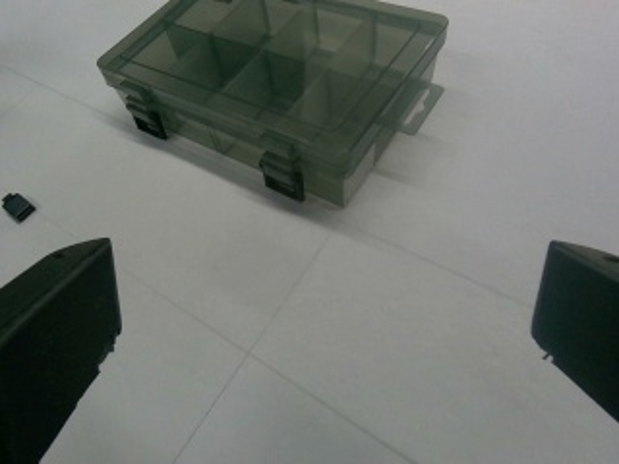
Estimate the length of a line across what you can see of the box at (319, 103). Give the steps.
Physical span ≈ 20.2 cm
Opposite edges: (124, 103), (434, 103)
Span in the image = 434 - 124 = 310 px
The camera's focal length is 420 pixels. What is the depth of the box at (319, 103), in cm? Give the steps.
Distance from the camera = focal length × physical span / span in the image = 420 × 20.2 / 310 = 27.4 cm
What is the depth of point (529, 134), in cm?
26.2
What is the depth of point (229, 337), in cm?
22.3
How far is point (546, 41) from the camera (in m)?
0.301
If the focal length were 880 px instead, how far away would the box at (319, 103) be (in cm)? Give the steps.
Distance from the camera = focal length × physical span / span in the image = 880 × 20.2 / 310 = 57.3 cm
